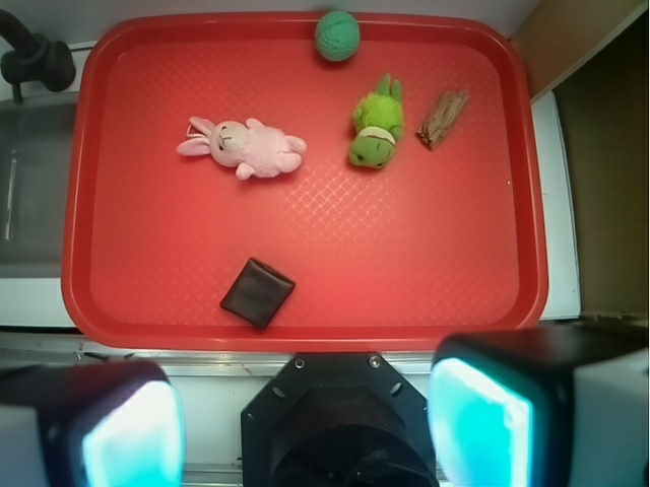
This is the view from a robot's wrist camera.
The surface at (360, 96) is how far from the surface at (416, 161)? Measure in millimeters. 79
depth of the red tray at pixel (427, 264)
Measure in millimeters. 288
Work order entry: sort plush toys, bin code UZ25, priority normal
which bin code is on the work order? The bin code is UZ25.
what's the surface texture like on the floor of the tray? It has a fine raised crosshatch texture.
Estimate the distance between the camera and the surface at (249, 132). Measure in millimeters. 268
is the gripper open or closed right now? Open
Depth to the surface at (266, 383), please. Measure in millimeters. 258
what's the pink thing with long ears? A plush bunny
